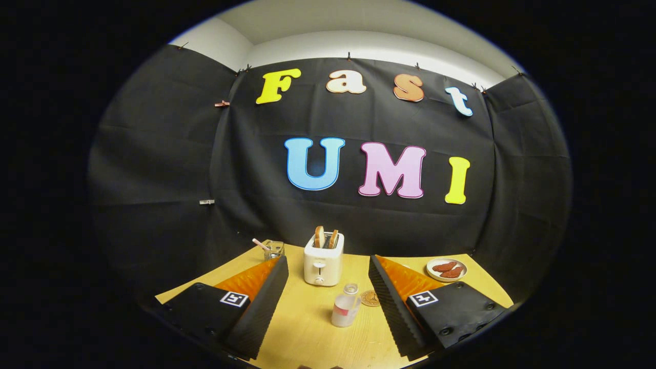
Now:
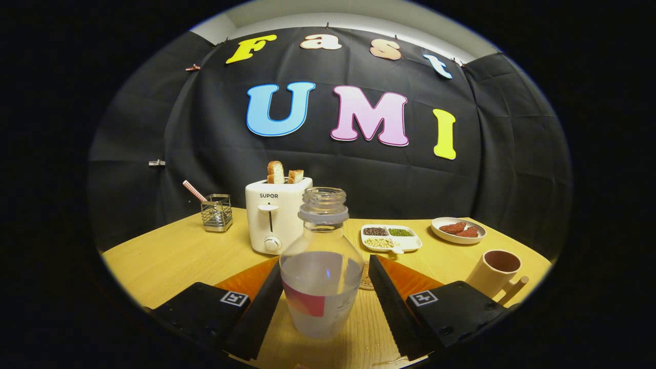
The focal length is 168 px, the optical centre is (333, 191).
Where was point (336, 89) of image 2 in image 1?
[363, 146]
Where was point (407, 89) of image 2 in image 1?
[427, 138]
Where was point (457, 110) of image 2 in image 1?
[473, 153]
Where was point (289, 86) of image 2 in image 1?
[322, 141]
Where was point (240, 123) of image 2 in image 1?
[280, 173]
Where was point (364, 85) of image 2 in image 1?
[388, 140]
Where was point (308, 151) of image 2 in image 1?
[340, 203]
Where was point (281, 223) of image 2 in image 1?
[326, 271]
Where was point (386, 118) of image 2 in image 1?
[405, 174]
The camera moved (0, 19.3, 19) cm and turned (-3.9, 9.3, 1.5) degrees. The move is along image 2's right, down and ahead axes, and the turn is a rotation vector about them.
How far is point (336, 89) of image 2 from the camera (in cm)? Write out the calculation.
Same point in image 1: (363, 146)
Lens distortion: too large to triangulate
Depth ~ 60.0 cm
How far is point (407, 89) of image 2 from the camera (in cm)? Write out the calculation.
Same point in image 1: (427, 138)
Lens distortion: too large to triangulate
Depth ~ 63.1 cm
